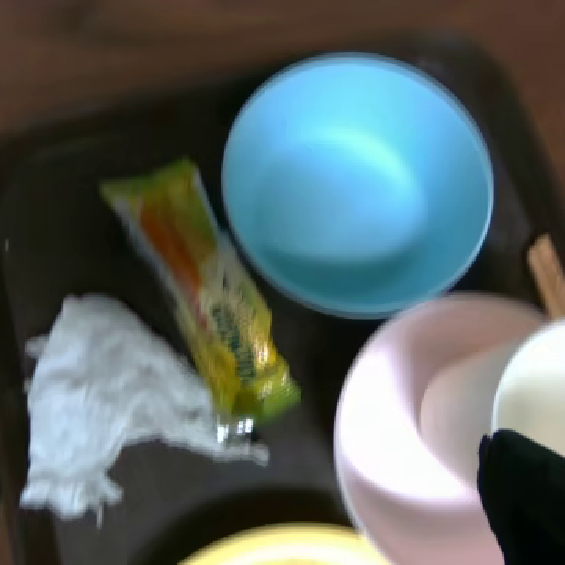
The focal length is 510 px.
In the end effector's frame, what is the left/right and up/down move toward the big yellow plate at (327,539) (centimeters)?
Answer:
Right by 4.2 cm; down by 12.5 cm
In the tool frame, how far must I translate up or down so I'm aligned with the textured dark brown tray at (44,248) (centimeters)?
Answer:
Down by 2.6 cm
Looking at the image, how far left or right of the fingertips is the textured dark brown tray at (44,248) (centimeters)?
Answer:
Left by 9.5 cm
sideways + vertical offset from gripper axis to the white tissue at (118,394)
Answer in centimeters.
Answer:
Left by 4.9 cm; down by 6.9 cm
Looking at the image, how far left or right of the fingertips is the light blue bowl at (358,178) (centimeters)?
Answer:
Right by 6.8 cm
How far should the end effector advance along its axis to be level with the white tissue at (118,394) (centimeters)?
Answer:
10.7 cm
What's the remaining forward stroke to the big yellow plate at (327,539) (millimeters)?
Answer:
79 mm
